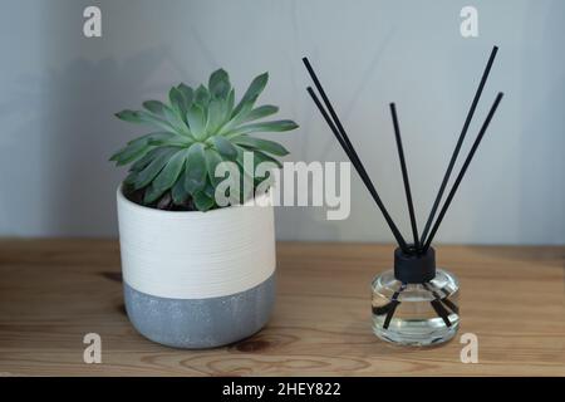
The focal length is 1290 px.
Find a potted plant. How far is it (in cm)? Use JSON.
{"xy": [188, 217], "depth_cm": 87.9}
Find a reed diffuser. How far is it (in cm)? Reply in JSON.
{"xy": [413, 270], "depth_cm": 91.1}
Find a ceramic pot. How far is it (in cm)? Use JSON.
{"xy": [197, 271], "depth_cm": 89.1}
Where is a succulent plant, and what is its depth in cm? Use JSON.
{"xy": [196, 142], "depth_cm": 90.7}
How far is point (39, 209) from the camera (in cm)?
110.2
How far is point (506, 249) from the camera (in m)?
1.069
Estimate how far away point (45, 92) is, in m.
1.063
